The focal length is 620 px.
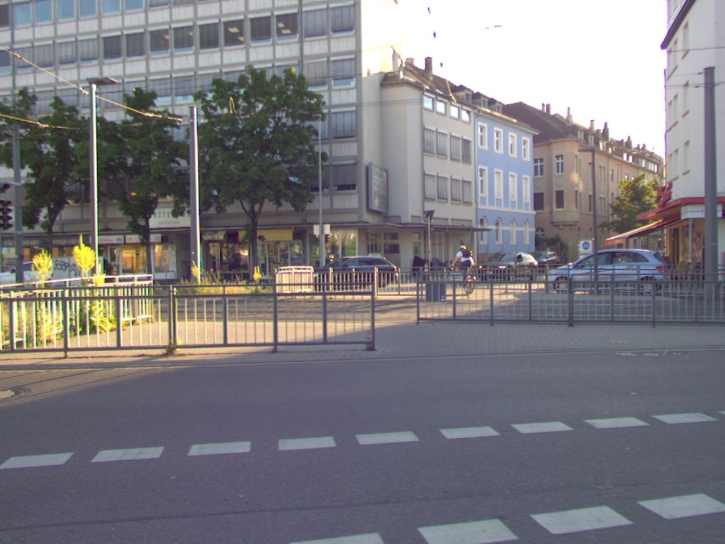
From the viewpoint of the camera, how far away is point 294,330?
35.4ft

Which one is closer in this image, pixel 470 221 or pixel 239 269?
pixel 239 269

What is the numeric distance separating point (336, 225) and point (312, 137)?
501 centimetres

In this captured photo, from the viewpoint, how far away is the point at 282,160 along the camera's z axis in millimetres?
34836

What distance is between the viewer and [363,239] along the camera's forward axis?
121ft

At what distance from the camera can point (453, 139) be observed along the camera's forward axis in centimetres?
4539

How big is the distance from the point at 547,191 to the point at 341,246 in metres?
34.9

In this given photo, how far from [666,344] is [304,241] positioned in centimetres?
3027

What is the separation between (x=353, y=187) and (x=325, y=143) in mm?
3067

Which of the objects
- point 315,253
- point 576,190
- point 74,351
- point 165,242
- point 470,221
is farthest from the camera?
point 576,190

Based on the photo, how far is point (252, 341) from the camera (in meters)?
8.69

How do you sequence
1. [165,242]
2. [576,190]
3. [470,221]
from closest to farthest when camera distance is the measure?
[165,242] < [470,221] < [576,190]

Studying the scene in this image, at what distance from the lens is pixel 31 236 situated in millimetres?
43576

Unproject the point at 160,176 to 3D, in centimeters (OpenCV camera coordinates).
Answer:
(-1062, -489, 3272)

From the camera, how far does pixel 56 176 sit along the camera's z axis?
35.5 meters

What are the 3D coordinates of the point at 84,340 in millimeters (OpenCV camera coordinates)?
(-4273, 1024, 9635)

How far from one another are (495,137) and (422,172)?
499 inches

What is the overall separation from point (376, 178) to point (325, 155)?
16.5ft

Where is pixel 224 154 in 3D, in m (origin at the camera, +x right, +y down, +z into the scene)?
(-7.06, -5.81, 31.62)

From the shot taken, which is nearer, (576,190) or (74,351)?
(74,351)

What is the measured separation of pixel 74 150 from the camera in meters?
38.7

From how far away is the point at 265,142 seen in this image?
31.6 metres

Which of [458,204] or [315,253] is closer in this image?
[315,253]
